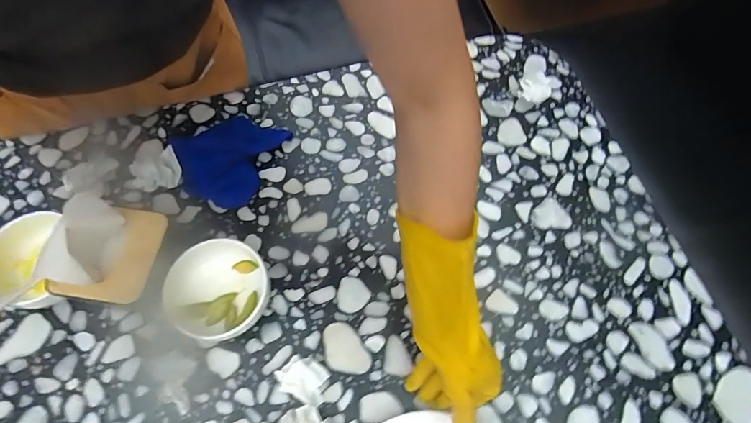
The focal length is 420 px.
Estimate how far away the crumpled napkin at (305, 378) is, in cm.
47.9
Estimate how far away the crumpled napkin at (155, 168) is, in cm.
58.2
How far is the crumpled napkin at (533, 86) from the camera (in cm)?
64.5
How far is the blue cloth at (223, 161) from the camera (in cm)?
60.2
